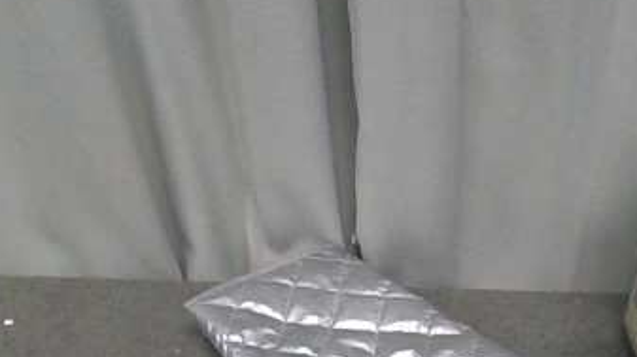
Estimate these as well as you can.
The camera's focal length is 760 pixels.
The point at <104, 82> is 7.0in above the table.
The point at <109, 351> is 0.0in above the table.
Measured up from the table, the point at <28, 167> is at 4.1in.
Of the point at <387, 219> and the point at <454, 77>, the point at <387, 219> is lower.
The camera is 14.0in above the table.
